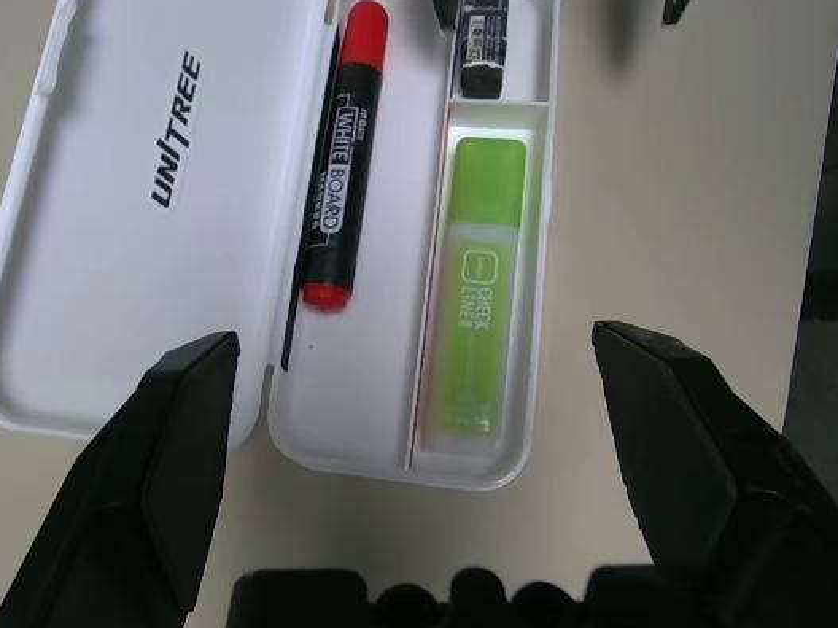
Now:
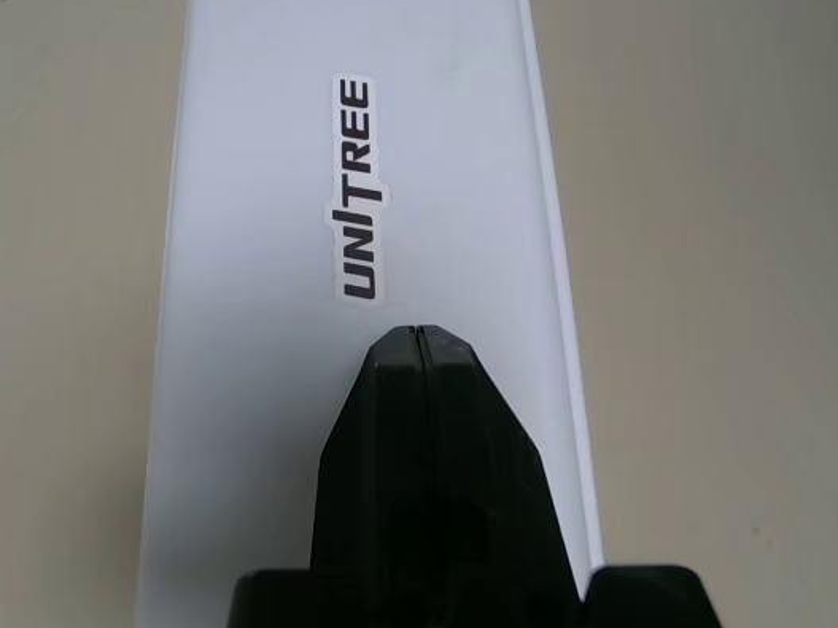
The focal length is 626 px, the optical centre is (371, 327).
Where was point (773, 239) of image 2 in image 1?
[691, 201]
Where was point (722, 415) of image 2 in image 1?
[651, 320]
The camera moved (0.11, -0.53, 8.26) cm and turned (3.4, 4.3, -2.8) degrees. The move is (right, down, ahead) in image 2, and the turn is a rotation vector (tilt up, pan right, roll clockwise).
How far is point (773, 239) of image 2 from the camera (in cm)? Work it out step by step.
Match in image 1: (691, 201)
Lens distortion: small
Corrected for the turn = (691, 201) rotated by (-3.4, -4.3, 2.8) degrees = (636, 257)
Shift in x = 636 − 773 = -137 px
Pixels from centre = 636 − 371 = 265 px
Depth = (focal length × move right − pixels from centre × move ahead) / shift = (626 × 0.11 − 265 × 8.26) / (-137) = (68.86 − 2188.9) / (-137) = -2120.04 / (-137) = 15.5 cm
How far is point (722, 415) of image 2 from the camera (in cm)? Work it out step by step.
Match in image 1: (651, 320)
Lens distortion: small
Corrected for the turn = (651, 320) rotated by (-3.4, -4.3, 2.8) degrees = (596, 369)
Shift in x = 596 − 722 = -126 px
Pixels from centre = 596 − 371 = 225 px
Depth = (focal length × move right − pixels from centre × move ahead) / shift = (626 × 0.11 − 225 × 8.26) / (-126) = (68.86 − 1858.5) / (-126) = -1789.64 / (-126) = 14.2 cm
